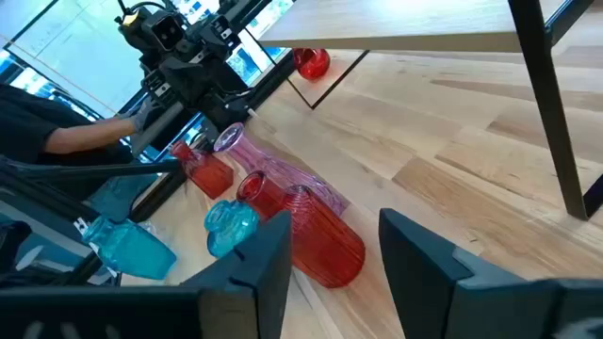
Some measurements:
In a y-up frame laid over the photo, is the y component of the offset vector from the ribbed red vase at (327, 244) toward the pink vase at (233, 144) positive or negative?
positive
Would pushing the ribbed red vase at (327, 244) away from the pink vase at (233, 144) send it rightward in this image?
yes
